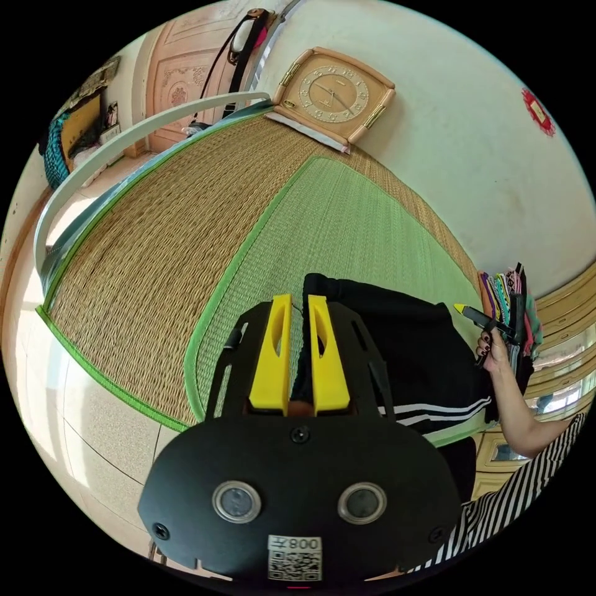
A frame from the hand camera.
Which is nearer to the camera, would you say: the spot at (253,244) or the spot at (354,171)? I'd say the spot at (253,244).
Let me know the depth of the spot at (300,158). Depth: 46.3 cm.
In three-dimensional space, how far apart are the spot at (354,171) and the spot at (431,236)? Looks like 48.5 cm.
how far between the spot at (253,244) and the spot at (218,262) About 7.5 cm.
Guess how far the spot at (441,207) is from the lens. The depth is 78.4 cm.
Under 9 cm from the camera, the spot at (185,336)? no
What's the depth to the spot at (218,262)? Maybe 28.0 cm.
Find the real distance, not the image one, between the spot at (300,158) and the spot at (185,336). Straight line: 60.6 cm.
